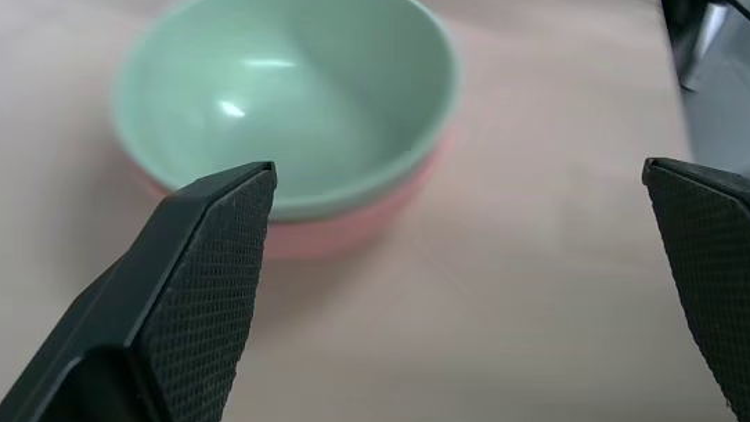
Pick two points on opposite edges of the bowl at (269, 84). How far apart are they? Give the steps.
Physical size ~ 13.5 cm
Edges: (137, 47), (442, 134)
Size in the image = sqrt((442 - 137)**2 + (134 - 47)**2) = 317 px
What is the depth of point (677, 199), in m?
0.091
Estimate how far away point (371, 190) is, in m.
0.199
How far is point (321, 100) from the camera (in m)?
0.283
